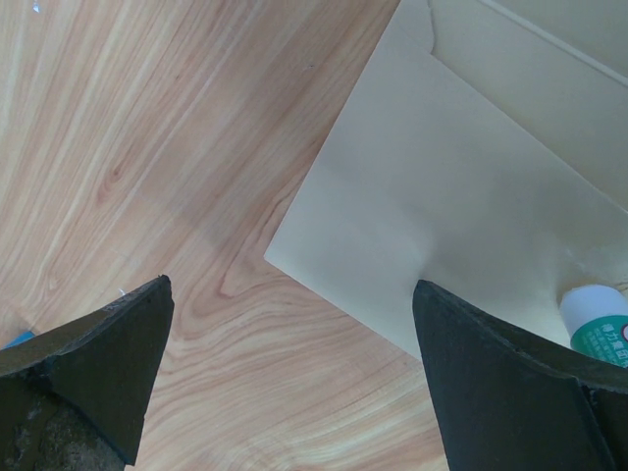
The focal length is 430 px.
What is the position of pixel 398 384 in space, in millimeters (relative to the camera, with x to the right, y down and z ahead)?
(35, 61, 174)

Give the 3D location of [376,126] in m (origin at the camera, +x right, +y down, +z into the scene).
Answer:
(0.019, -0.034, 0.135)

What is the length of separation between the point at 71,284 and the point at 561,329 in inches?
8.69

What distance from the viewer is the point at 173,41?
144 millimetres

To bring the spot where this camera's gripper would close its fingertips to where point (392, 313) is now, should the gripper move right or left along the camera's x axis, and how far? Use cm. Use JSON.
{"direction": "right", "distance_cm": 3.7}

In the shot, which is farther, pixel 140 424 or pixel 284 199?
pixel 284 199

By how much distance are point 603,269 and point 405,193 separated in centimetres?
6.3

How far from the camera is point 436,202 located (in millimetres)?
138

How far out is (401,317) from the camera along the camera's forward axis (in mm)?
160

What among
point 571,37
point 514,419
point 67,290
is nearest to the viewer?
point 514,419

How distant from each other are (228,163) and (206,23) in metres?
0.05

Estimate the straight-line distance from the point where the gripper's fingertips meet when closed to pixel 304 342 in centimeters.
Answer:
4.2

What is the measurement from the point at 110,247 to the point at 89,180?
33 millimetres

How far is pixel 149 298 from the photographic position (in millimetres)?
122

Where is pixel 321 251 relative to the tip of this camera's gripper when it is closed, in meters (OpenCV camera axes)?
(0.010, -0.013, 0.011)

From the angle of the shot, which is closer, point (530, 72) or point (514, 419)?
point (514, 419)

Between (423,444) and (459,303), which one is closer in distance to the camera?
(459,303)

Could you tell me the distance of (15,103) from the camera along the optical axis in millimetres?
177

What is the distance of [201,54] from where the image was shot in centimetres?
14.3

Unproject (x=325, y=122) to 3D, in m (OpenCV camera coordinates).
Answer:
(0.004, -0.037, 0.140)

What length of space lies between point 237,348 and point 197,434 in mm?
76

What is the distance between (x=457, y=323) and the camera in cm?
11.1

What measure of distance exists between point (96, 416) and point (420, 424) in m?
0.14

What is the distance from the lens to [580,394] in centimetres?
6.5

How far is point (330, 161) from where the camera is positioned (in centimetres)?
14.4

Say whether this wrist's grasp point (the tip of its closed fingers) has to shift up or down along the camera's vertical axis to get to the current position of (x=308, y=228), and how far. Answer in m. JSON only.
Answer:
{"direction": "up", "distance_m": 0.022}

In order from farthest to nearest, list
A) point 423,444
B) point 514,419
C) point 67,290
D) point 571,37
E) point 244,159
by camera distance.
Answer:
point 67,290 → point 423,444 → point 244,159 → point 571,37 → point 514,419
